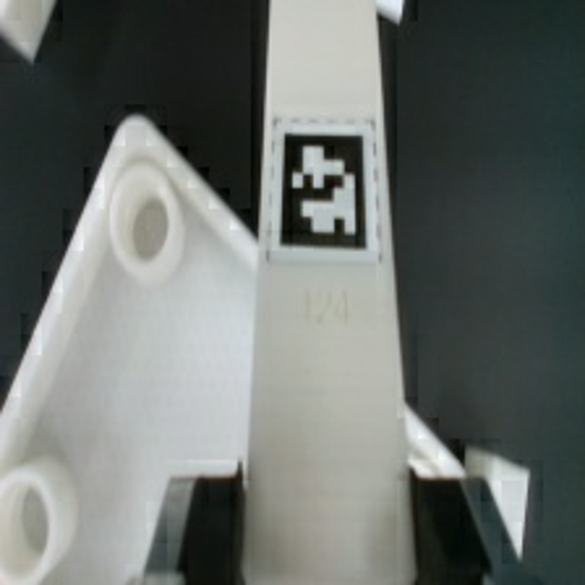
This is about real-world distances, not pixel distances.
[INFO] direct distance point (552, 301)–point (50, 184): 308 mm
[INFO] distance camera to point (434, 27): 273 mm
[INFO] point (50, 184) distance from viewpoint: 239 mm
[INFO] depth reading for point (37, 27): 243 mm
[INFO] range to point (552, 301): 264 mm
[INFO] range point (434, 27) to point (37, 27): 246 mm
